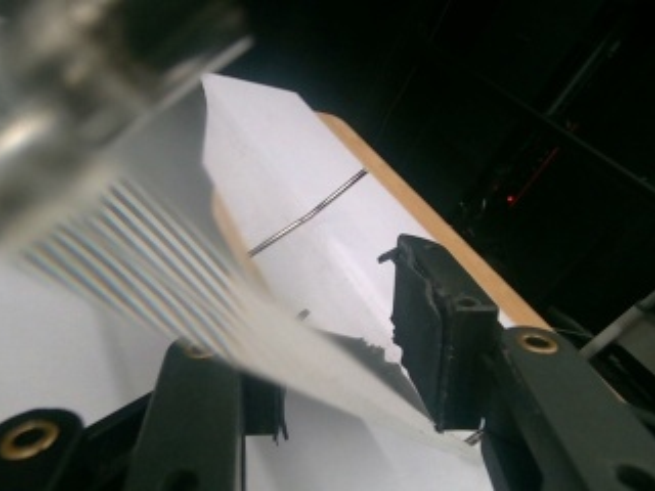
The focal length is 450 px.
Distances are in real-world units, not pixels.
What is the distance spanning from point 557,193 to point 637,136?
389mm

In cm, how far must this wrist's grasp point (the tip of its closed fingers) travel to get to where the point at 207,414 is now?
6.0

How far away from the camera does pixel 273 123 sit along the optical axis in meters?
0.55

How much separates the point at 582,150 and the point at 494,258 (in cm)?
101.0

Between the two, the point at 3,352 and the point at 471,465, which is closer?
the point at 3,352

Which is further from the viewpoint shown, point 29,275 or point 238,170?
point 238,170

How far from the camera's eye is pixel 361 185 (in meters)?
0.53

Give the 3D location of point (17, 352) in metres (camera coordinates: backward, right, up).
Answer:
(-0.199, -0.145, -0.050)

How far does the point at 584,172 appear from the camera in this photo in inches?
68.77

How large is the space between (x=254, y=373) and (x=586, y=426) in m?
0.05

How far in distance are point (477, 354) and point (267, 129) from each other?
0.49 metres

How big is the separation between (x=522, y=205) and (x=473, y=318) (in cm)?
202.8

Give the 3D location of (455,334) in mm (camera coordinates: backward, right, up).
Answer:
(-77, 22, -15)

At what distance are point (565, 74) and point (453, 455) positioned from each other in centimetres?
181.5

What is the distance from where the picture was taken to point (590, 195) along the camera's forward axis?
5.613ft

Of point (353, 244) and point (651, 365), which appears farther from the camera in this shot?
point (651, 365)

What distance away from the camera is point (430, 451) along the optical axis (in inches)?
10.63

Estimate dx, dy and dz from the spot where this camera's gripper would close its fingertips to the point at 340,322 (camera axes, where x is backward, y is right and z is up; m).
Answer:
(-0.210, 0.007, -0.049)

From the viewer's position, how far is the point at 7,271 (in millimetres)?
228

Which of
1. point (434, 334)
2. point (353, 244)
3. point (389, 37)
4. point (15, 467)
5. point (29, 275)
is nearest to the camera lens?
point (15, 467)

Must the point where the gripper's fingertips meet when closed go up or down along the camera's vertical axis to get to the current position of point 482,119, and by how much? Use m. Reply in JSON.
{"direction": "up", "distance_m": 0.450}

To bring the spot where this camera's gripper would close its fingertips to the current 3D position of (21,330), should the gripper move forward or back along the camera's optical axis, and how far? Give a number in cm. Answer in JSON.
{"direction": "forward", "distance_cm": 9.5}

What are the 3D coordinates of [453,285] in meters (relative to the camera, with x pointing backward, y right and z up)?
(-0.082, 0.023, -0.007)

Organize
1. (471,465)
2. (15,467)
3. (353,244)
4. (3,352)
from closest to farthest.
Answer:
(15,467) < (3,352) < (471,465) < (353,244)

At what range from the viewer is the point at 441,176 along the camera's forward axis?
1.72 metres

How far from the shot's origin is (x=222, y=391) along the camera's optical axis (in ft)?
0.20

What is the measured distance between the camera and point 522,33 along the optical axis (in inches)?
62.86
